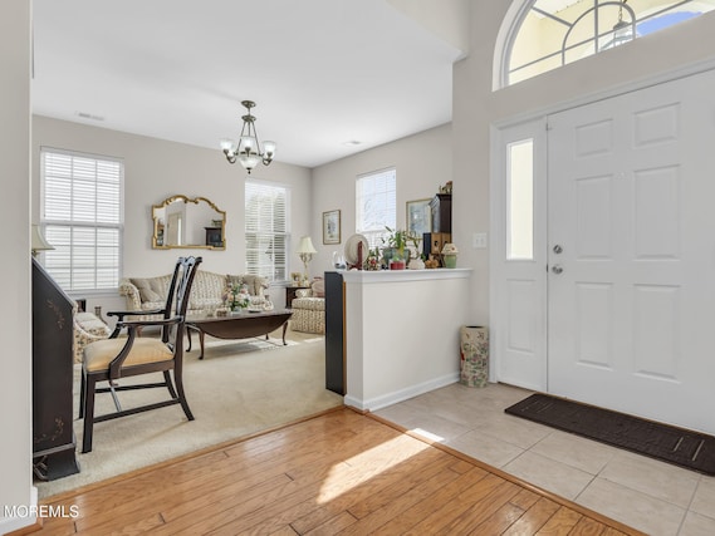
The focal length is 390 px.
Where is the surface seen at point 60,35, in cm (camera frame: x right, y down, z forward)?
(-239, -188, 314)

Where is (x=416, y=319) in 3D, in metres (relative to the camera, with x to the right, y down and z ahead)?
(0.44, 0.38, 2.88)

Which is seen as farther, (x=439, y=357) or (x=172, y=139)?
(x=172, y=139)

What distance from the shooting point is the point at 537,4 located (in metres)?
3.10

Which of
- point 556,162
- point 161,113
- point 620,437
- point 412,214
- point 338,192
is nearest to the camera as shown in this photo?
point 620,437

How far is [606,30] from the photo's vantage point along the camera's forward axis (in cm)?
268

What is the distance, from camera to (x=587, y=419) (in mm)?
2429

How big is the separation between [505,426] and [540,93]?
2359 mm

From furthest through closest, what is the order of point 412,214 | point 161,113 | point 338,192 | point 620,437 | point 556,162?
1. point 338,192
2. point 412,214
3. point 161,113
4. point 556,162
5. point 620,437

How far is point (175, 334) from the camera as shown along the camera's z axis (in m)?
2.54

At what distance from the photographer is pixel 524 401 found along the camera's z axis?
9.02 feet

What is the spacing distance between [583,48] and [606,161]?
2.92 feet

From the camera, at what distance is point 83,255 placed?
17.4ft

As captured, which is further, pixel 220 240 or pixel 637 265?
pixel 220 240

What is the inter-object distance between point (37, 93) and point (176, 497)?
476 cm

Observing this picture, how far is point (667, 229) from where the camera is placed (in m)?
2.35

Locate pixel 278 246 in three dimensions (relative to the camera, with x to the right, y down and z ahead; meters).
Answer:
(-1.47, -0.40, 7.26)

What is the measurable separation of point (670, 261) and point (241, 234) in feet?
19.1

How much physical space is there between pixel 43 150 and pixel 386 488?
5.79 meters

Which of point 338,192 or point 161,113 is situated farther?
point 338,192

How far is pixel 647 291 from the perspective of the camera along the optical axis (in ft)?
7.98

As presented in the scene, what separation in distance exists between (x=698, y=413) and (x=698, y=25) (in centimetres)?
222

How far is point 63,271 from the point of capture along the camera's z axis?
5153mm
